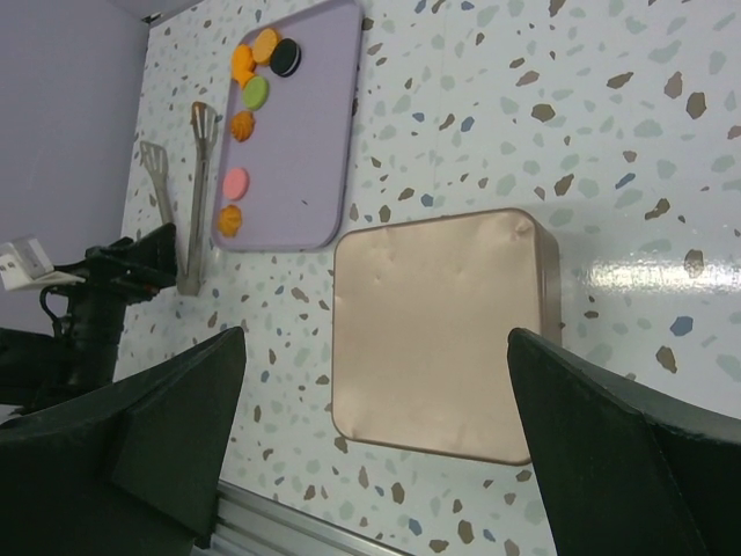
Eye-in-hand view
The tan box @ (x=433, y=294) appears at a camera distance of 35.6 centimetres.
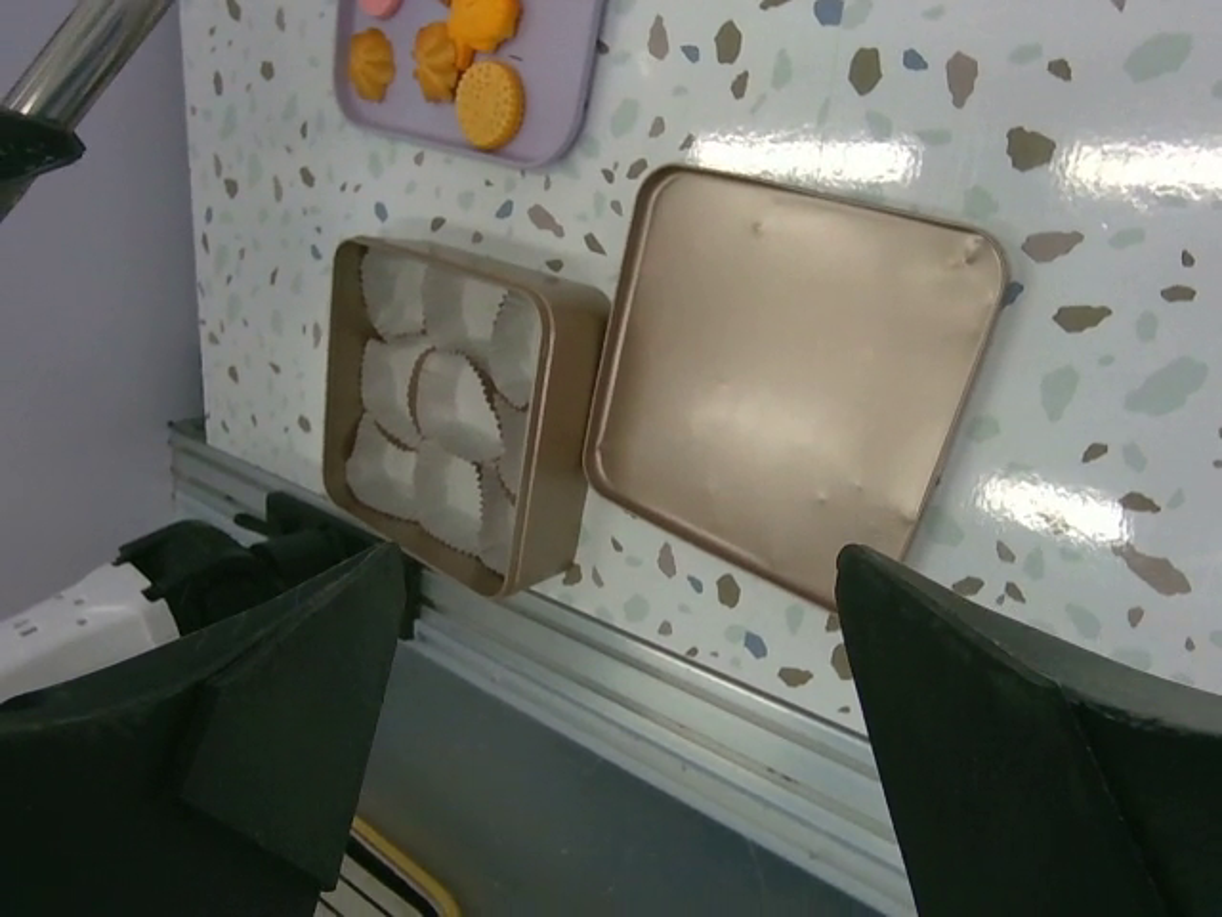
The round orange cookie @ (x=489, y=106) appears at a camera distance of 42.8 centimetres.
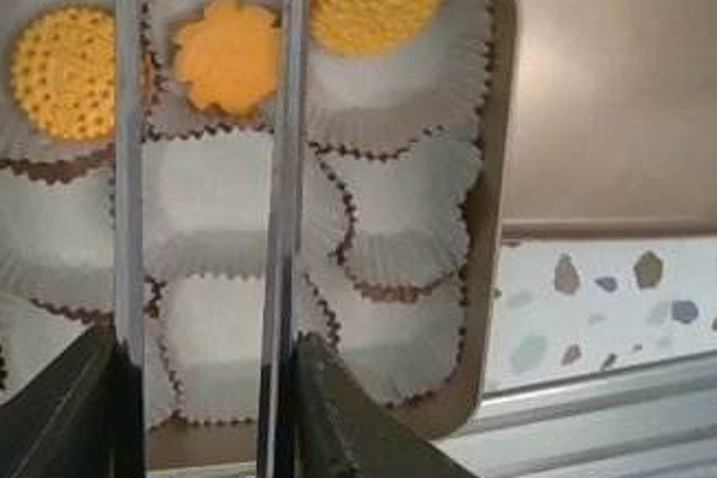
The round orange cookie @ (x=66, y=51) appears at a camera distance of 29.6 centimetres.
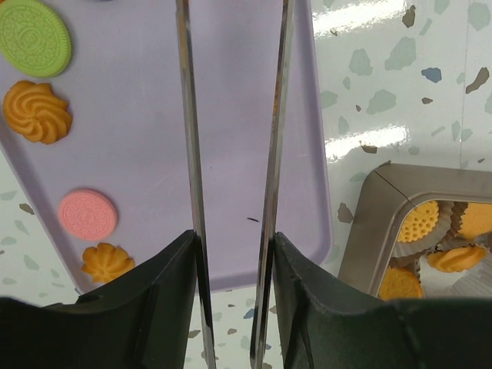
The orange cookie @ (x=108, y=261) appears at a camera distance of 24.6 centimetres.
